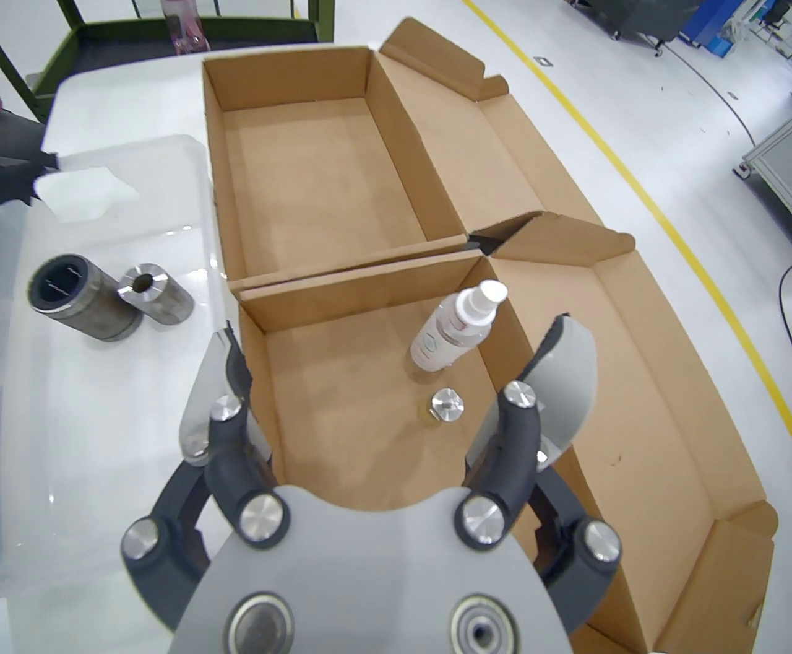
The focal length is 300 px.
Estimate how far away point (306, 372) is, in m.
0.27
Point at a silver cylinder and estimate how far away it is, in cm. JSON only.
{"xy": [154, 292], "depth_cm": 23.9}
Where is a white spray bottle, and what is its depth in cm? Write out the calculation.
Position in the image: (455, 335)
Opposite edges: (437, 307), (481, 342)
Size in pixels = √((481 − 437)² + (342 − 307)²) = 56 px
Actual size ≈ 3.9 cm
Depth = focal length × actual size / size in pixels = 300 × 3.9 / 56 = 20.9 cm
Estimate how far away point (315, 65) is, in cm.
37.5
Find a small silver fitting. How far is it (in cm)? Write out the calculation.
Position in the image: (447, 404)
Opposite edges: (434, 393), (458, 418)
Size in pixels = √((458 − 434)² + (418 − 393)²) = 35 px
Actual size ≈ 2.7 cm
Depth = focal length × actual size / size in pixels = 300 × 2.7 / 35 = 23.1 cm
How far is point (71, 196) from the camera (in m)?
0.32
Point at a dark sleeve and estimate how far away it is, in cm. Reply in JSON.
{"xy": [78, 296], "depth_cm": 21.0}
